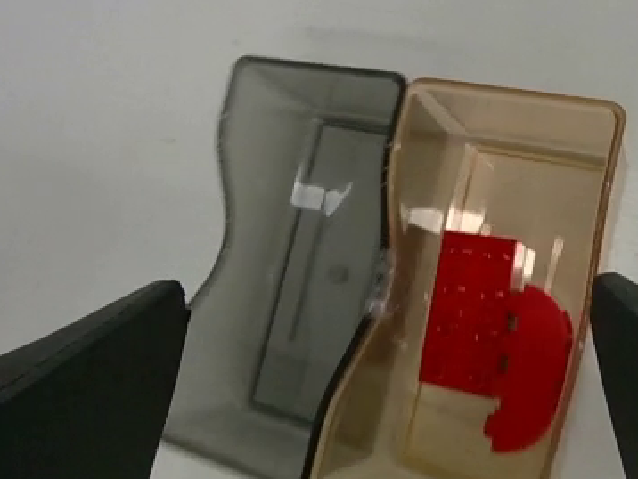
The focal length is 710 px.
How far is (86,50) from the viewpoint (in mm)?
433

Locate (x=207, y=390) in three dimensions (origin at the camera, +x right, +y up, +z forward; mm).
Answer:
(-48, -66, 323)

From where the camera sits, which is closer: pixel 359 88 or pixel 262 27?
pixel 359 88

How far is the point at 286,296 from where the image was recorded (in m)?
0.344

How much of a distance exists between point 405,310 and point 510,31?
0.445 feet

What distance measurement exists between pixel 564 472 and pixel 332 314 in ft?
0.400

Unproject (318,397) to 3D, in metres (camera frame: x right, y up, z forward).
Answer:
(0.000, -0.072, 0.330)

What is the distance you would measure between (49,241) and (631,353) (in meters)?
0.371

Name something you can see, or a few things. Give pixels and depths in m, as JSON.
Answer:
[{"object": "tan bin", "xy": [551, 134], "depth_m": 0.254}]

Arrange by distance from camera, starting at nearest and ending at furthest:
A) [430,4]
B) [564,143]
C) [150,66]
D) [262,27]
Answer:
[564,143], [430,4], [262,27], [150,66]

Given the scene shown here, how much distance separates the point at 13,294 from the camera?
0.431m

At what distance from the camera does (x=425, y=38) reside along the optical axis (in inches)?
12.94

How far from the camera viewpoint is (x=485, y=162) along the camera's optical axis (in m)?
0.306

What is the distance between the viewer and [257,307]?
345mm

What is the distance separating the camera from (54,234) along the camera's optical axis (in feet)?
1.386

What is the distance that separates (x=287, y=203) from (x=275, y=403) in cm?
9.5

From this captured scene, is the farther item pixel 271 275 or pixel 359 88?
pixel 271 275

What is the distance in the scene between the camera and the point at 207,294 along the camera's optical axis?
0.310m
